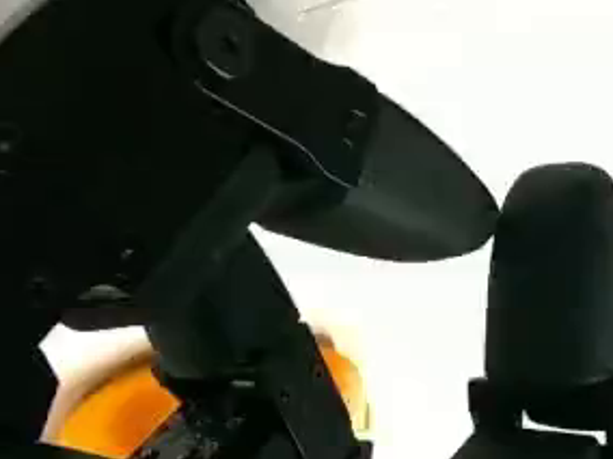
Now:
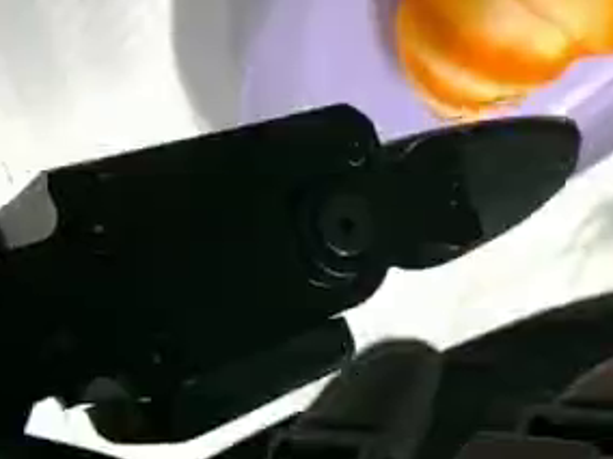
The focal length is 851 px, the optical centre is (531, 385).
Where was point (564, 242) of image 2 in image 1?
out of view
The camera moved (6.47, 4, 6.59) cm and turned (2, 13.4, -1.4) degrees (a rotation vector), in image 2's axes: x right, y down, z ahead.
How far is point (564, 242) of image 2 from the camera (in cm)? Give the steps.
Match in image 1: out of view, so can't triangulate
Depth ~ 49.7 cm
